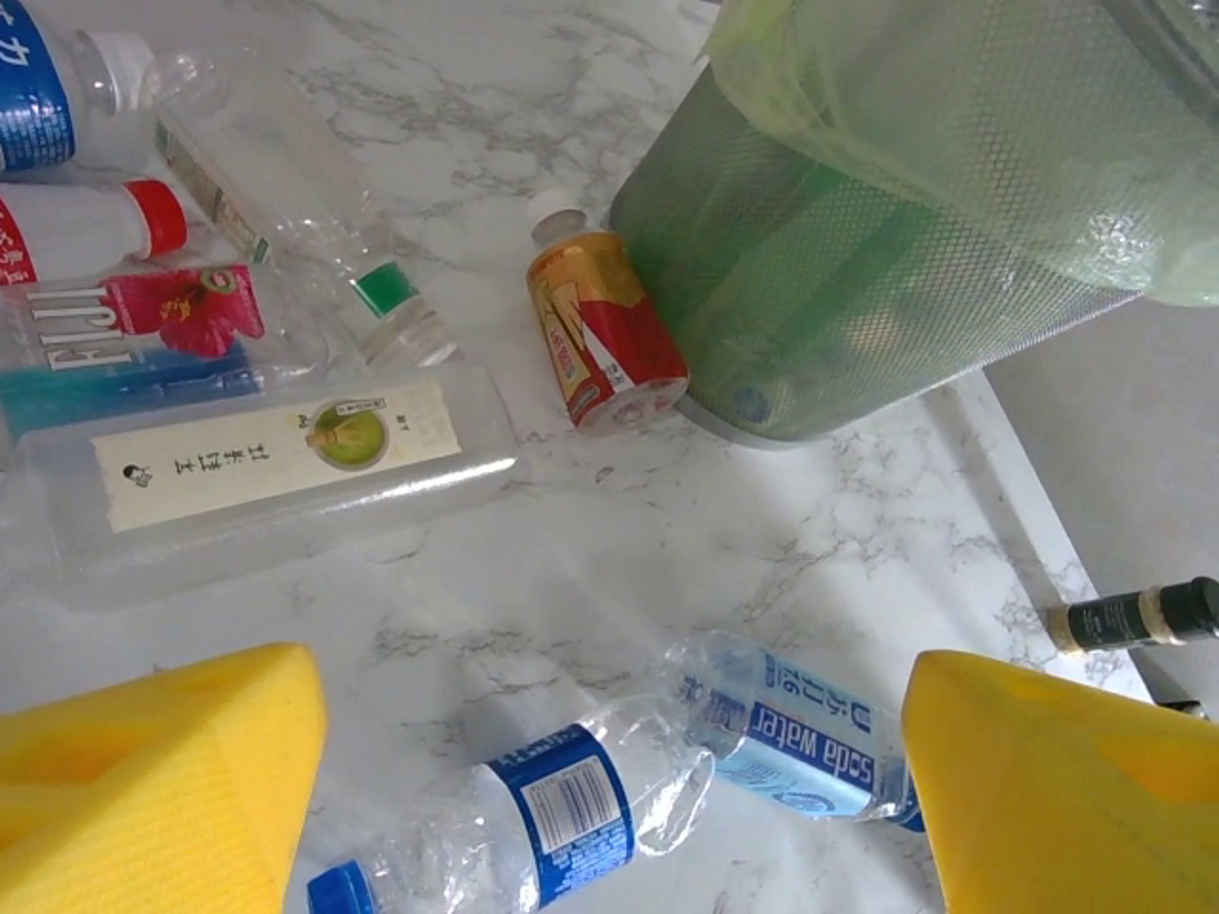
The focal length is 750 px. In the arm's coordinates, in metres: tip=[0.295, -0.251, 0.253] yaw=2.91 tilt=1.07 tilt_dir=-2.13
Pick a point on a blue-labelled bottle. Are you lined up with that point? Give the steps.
Blue-labelled bottle: pixel (532, 817)
Where the gripper would land if lowered straight down: (299, 774)
Gap right in the image ≈ 0.073 m
Gap up in the image ≈ -0.014 m
Image right, in the arm's axes = (cos(yaw), sin(yaw)) = (cos(2.91), sin(2.91)) = (-0.973, 0.230)
Image up, in the arm's axes = (-sin(yaw), cos(yaw)) = (-0.230, -0.973)
Move = gap right × image right + gap up × image up = 0.073 × (-0.973, 0.230) + (-0.014) × (-0.230, -0.973) = (-0.068, 0.030) m
New position = tip + move = (0.295, -0.251) + (-0.068, 0.030) = (0.227, -0.221) m
Distance to move = √((-0.068)² + 0.030²) = 0.074 m
Lined up (within 0.02 m)? 0.074 ≥ 0.02, so no
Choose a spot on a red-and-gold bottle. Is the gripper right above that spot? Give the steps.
Red-and-gold bottle: pixel (606, 339)
Where the gripper would land if lowered straight down: (299, 774)
Gap right in the image ≈ 0.099 m
Gap up in the image ≈ 0.201 m
Image right, in the arm's axes = (cos(yaw), sin(yaw)) = (cos(2.91), sin(2.91)) = (-0.973, 0.230)
Image up, in the arm's axes = (-sin(yaw), cos(yaw)) = (-0.230, -0.973)
Move = gap right × image right + gap up × image up = 0.099 × (-0.973, 0.230) + 0.201 × (-0.230, -0.973) = (-0.143, -0.173) m
New position = tip + move = (0.295, -0.251) + (-0.143, -0.173) = (0.152, -0.424) m
Distance to move = √((-0.143)² + (-0.173)²) = 0.224 m
Lined up (within 0.02 m)? 0.224 ≥ 0.02, so no
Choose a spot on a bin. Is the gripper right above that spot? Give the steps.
Bin: pixel (898, 248)
Where the gripper would land if lowered straight down: (299, 774)
Gap right in the image ≈ 0.174 m
Gap up in the image ≈ 0.203 m
Image right, in the arm's axes = (cos(yaw), sin(yaw)) = (cos(2.91), sin(2.91)) = (-0.973, 0.230)
Image up, in the arm's axes = (-sin(yaw), cos(yaw)) = (-0.230, -0.973)
Move = gap right × image right + gap up × image up = 0.174 × (-0.973, 0.230) + 0.203 × (-0.230, -0.973) = (-0.216, -0.157) m
New position = tip + move = (0.295, -0.251) + (-0.216, -0.157) = (0.079, -0.408) m
Distance to move = √((-0.216)² + (-0.157)²) = 0.267 m
Lined up (within 0.02 m)? 0.267 ≥ 0.02, so no
